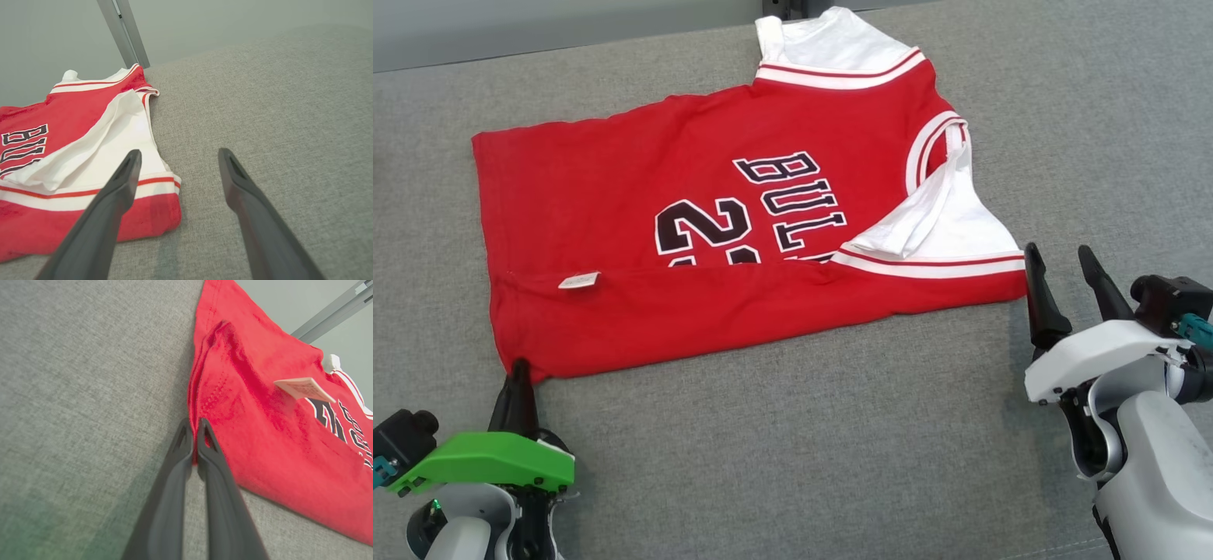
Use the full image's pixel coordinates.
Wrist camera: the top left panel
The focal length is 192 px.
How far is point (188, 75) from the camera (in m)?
0.27
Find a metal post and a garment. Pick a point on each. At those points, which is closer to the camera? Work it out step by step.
Metal post: at (122, 31), depth: about 54.3 cm
Garment: at (22, 155), depth: about 21.2 cm
Depths: 21.2 < 54.3
Answer: garment
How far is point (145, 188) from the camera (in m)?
0.13
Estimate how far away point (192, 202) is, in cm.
13.7
